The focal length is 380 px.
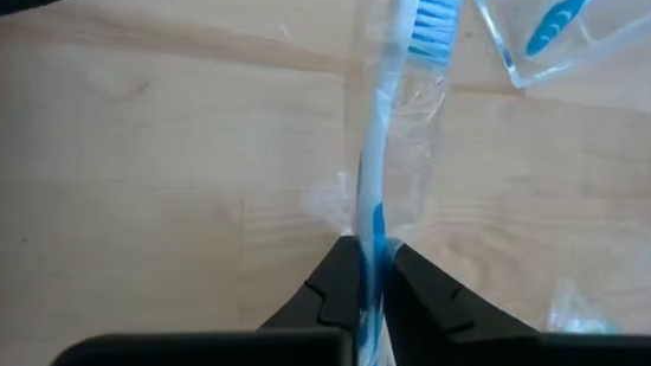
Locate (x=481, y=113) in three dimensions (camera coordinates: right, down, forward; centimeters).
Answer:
(7.1, -3.2, 17.4)

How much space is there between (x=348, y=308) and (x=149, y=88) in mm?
113

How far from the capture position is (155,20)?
5.57 inches

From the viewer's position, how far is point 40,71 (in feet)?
0.427

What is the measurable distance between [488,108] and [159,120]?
0.461ft

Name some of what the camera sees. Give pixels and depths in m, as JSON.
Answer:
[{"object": "blue toothbrush", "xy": [374, 147], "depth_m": 0.153}]

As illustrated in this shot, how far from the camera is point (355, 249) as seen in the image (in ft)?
0.317

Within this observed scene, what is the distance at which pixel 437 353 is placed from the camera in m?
0.061

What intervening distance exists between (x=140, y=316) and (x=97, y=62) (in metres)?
0.089

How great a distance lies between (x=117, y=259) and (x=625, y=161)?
0.779ft

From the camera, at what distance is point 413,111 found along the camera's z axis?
0.160 metres

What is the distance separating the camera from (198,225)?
13.7 cm

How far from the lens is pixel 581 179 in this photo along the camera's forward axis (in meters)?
0.185

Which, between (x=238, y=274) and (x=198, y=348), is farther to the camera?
(x=238, y=274)

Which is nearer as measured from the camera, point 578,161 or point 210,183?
point 210,183

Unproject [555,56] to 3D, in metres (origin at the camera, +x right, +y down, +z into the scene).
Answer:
(0.115, -0.063, 0.188)

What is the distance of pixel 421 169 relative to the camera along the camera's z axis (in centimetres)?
16.0

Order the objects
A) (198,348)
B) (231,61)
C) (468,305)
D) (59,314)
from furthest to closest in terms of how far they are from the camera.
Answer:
(231,61) > (59,314) > (468,305) > (198,348)
